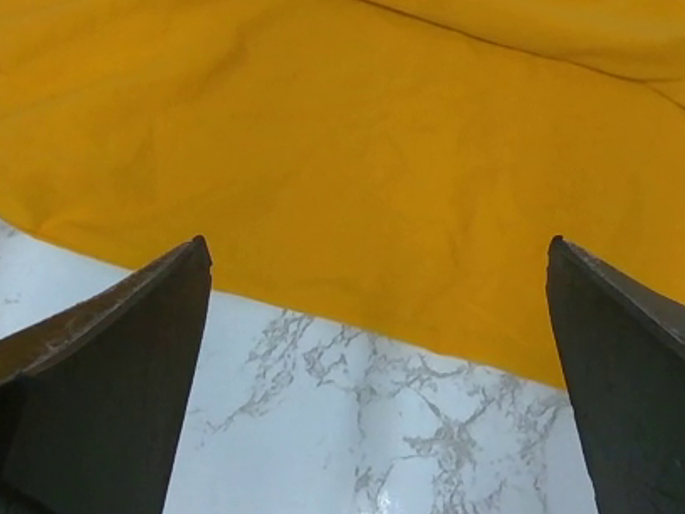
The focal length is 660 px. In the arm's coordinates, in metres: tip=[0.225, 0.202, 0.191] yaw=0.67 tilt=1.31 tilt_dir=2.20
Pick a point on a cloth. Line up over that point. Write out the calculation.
Cloth: at (146, 26)
Where the gripper would land: (329, 371)
Gap right in the image ≈ -0.105 m
Gap up in the image ≈ 0.179 m
Image right, in the arm's axes = (cos(yaw), sin(yaw)) = (cos(0.67), sin(0.67)) = (0.784, 0.621)
Image up, in the arm's axes = (-sin(yaw), cos(yaw)) = (-0.621, 0.784)
Move = gap right * image right + gap up * image up = -0.105 * (0.784, 0.621) + 0.179 * (-0.621, 0.784) = (-0.193, 0.075) m
Target = tip + move = (0.225, 0.202) + (-0.193, 0.075) = (0.032, 0.277) m
Distance to move = sqrt((-0.193)^2 + 0.075^2) = 0.207 m
Lined up already (within 0.02 m)? 0.207 >= 0.02, so no
